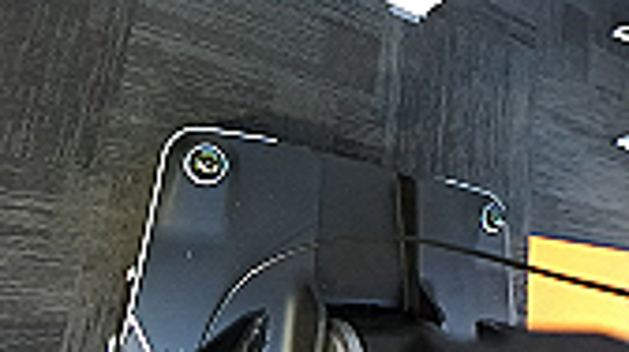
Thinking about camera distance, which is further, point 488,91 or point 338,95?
point 488,91

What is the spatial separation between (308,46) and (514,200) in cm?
83.7

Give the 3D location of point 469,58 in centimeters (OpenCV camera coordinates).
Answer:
(51.3, -40.9, 107.3)

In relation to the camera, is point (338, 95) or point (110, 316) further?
point (338, 95)

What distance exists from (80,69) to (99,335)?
19.30 inches

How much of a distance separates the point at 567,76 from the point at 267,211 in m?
1.43

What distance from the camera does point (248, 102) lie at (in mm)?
753

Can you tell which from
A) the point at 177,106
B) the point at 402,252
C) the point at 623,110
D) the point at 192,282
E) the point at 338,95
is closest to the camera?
the point at 192,282

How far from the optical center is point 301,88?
2.663 feet

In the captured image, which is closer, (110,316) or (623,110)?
(110,316)

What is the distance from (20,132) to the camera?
0.58 m

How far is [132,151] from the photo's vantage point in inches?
25.54

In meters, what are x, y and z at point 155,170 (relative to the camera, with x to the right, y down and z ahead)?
(-0.307, -0.030, 0.665)

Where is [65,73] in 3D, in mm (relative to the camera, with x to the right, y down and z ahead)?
(-449, -206, 612)

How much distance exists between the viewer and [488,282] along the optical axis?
62.1 centimetres

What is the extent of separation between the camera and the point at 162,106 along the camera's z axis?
0.68 m

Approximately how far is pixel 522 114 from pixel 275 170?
1065 mm

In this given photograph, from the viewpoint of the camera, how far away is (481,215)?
64.4 cm

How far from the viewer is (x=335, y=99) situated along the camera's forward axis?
849 millimetres

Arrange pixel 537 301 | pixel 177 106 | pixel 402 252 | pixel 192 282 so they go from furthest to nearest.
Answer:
pixel 537 301 → pixel 177 106 → pixel 402 252 → pixel 192 282

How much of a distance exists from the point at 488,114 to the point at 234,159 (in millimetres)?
950

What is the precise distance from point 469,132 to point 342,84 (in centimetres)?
46.5

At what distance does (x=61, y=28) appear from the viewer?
613 mm
